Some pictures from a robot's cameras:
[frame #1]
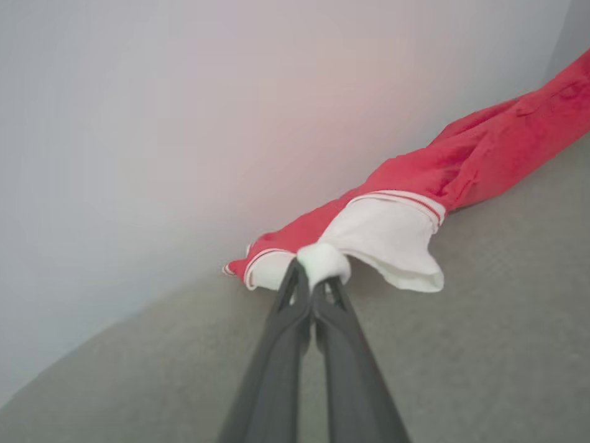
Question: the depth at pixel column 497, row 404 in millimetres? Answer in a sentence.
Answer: The camera is 165 mm from pixel column 497, row 404.

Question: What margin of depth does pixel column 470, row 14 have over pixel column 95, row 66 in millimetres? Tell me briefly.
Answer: 98 mm.

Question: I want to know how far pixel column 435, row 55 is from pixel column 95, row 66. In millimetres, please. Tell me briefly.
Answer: Approximately 398 mm.

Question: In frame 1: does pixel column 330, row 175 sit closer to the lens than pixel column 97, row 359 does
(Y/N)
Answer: N

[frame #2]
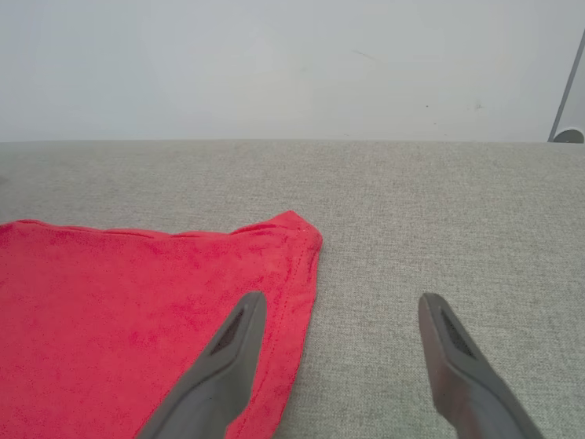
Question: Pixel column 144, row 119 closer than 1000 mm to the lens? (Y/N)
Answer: Y

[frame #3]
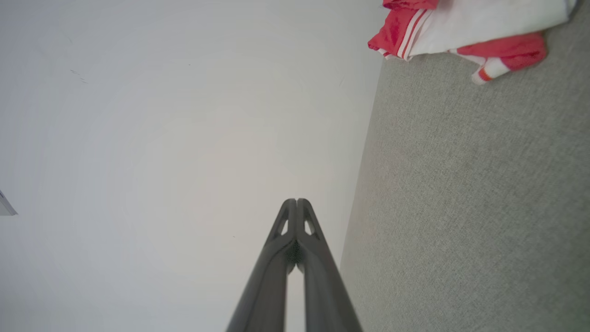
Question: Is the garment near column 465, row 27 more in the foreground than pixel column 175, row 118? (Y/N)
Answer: Y

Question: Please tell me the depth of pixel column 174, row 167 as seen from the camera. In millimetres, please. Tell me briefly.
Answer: Estimated at 599 mm.

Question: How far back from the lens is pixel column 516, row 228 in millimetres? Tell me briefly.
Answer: 123 mm, roughly.

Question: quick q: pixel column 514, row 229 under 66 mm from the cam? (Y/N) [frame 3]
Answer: N

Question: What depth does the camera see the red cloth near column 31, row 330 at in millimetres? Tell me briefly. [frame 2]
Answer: Around 210 mm.

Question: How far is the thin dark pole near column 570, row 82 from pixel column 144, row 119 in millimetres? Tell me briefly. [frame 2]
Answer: Roughly 583 mm.

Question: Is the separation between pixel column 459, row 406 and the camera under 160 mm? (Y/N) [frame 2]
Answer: Y

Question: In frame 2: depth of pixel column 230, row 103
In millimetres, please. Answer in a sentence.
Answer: It's 546 mm away.

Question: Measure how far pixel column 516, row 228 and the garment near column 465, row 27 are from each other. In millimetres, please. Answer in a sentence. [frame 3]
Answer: The distance is about 121 mm.

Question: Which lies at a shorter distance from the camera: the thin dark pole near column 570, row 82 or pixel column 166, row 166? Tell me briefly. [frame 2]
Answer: Pixel column 166, row 166.

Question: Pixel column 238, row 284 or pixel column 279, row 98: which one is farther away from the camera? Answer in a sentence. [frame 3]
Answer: Pixel column 238, row 284 is more distant.

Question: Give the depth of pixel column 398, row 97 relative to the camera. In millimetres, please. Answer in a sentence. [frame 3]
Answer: It's 262 mm away.

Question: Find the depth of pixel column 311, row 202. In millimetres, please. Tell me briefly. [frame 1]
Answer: 484 mm from the camera.

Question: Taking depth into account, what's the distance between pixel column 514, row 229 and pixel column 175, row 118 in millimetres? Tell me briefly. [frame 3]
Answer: Close to 611 mm.

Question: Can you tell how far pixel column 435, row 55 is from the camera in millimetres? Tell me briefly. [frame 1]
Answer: Somewhere near 392 mm.

